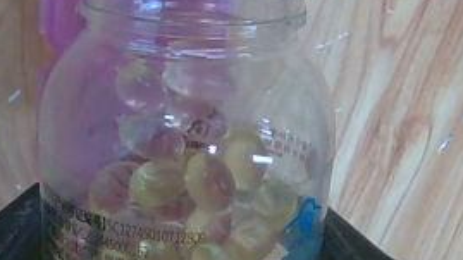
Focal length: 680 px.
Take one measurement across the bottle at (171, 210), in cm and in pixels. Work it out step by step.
Actual size ≈ 4.7 cm
Endpoints: (43, 210), (324, 210)
Size in the image = 324 - 43 = 281 px
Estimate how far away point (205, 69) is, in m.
0.102
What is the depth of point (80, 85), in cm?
10.6
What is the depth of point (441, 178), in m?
0.188
